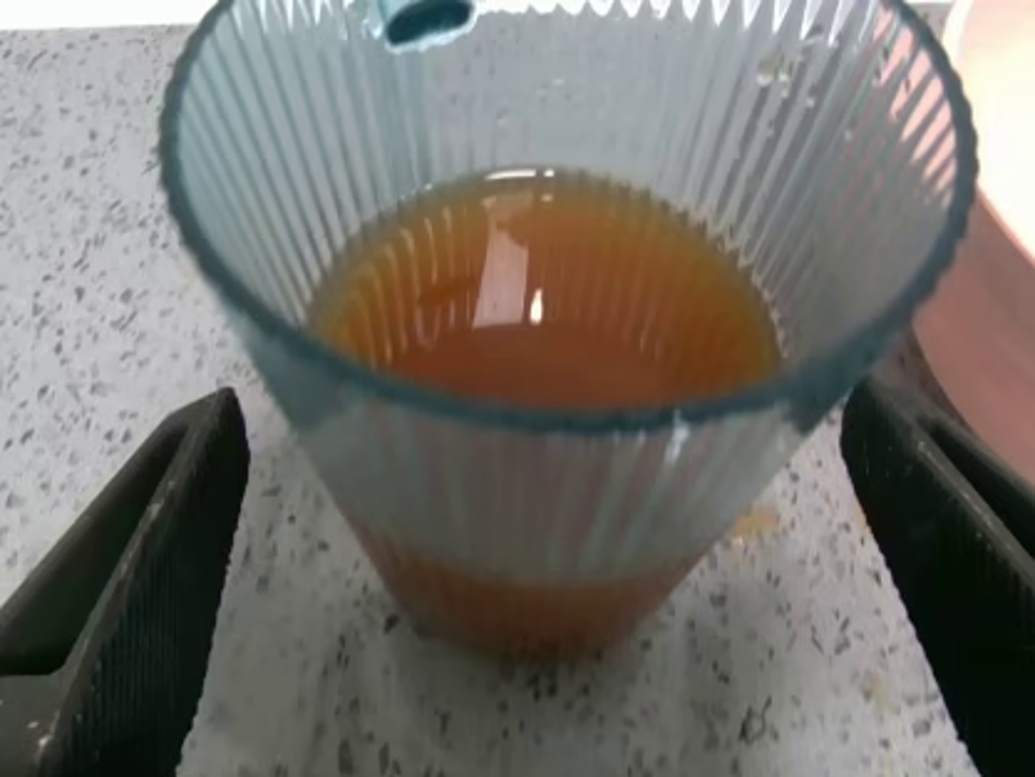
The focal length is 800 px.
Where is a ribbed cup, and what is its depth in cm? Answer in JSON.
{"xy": [775, 110], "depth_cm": 10.9}
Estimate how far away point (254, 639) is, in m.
0.165
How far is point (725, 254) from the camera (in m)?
0.125
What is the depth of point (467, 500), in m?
0.079
